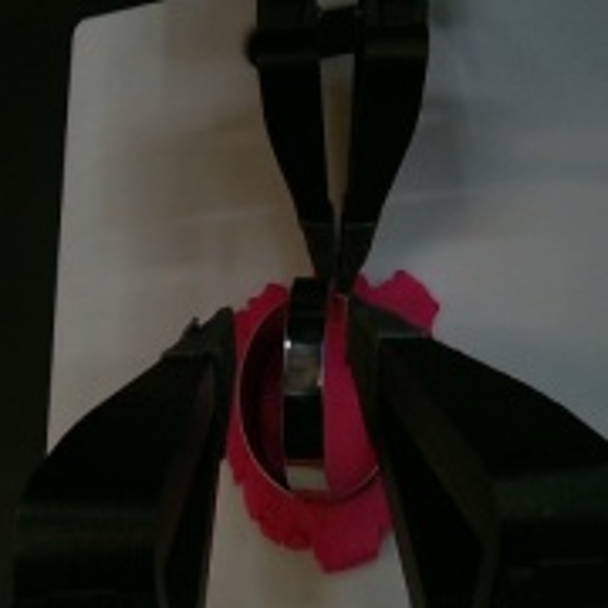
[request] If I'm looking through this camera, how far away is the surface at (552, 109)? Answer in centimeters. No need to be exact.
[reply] 24 cm
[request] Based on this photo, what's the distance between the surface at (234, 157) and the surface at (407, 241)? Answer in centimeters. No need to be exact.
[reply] 8 cm
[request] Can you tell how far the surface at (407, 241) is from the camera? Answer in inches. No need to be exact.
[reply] 9 in
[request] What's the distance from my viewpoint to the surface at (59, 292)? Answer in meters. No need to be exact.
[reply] 0.24 m
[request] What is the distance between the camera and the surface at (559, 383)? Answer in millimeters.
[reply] 211 mm
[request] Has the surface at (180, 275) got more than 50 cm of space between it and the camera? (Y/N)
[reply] N
